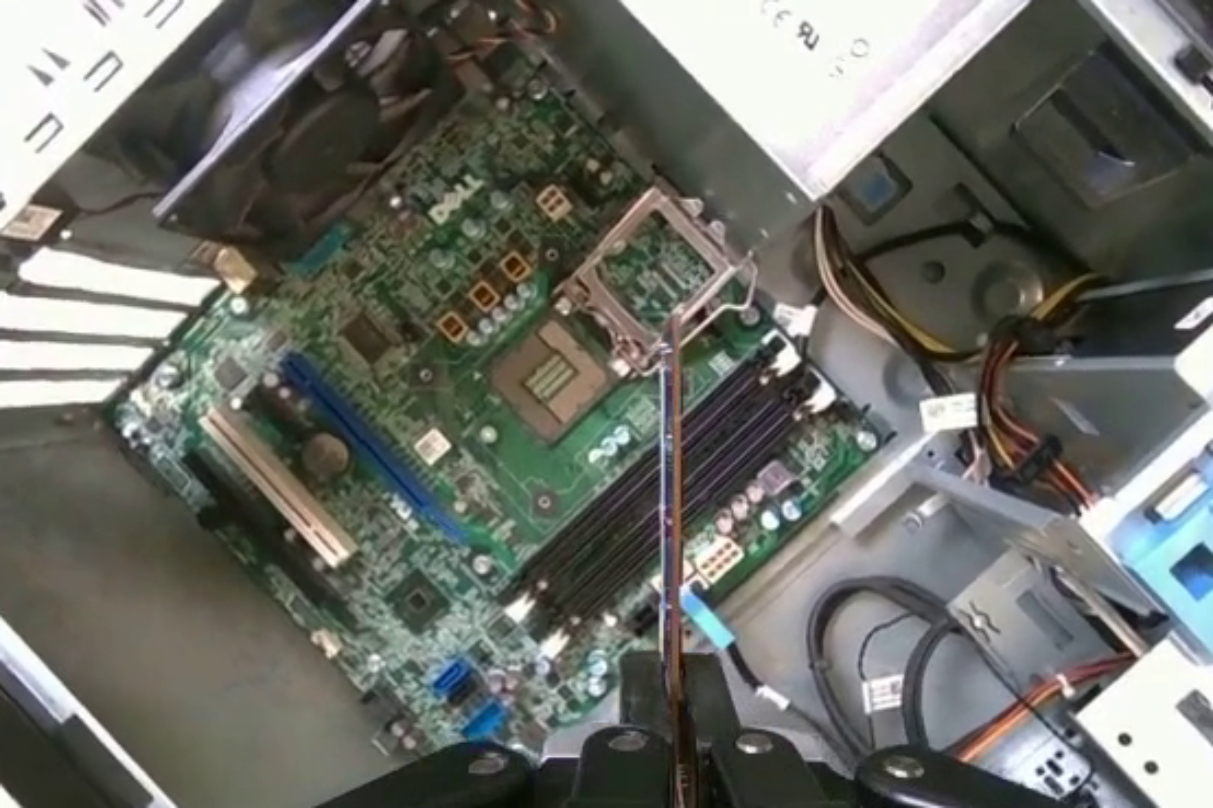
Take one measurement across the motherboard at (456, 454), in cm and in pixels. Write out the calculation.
Actual size ≈ 24.6 cm
Opposite edges: (281, 602), (719, 234)
Apparent size = √((719 - 281)² + (602 - 234)²) = 572 px
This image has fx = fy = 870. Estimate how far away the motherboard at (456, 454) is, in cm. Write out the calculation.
Distance from the camera = focal length · actual size / apparent size = 870 · 24.6 / 572 = 37.4 cm
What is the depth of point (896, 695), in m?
0.373
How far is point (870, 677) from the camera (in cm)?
37.8
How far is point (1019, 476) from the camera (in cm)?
33.9
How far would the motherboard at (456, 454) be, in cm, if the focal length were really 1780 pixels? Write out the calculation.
Distance from the camera = focal length · actual size / apparent size = 1780 · 24.6 / 572 = 76.6 cm
